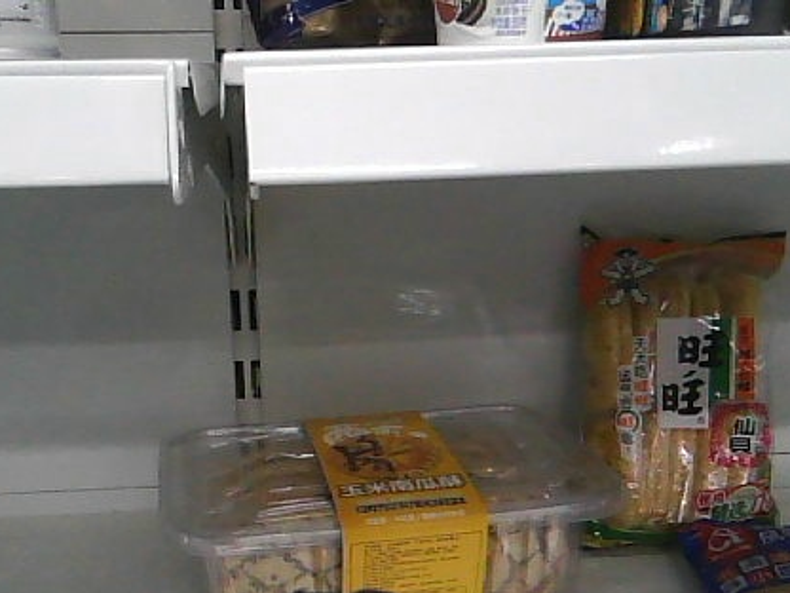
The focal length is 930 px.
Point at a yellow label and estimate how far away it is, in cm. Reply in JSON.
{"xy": [392, 523], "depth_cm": 46.0}
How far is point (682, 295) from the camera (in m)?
0.598
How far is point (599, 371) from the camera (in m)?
0.618
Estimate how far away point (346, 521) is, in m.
0.460
